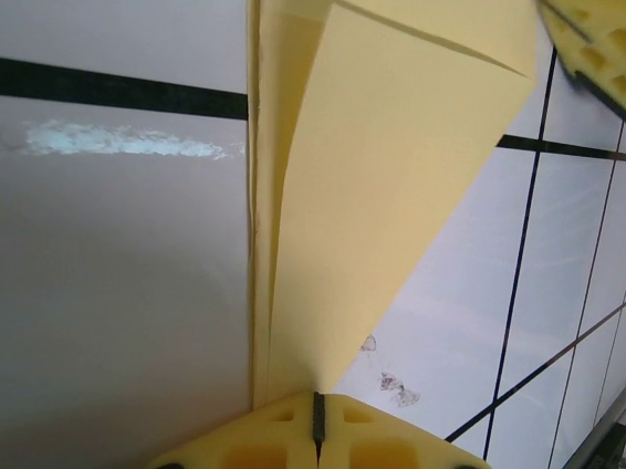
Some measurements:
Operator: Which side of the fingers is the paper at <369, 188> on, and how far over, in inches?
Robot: 0.4 in right
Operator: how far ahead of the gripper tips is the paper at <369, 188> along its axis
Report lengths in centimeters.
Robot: 2.1 cm
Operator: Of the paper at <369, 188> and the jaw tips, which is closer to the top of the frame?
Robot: the paper at <369, 188>
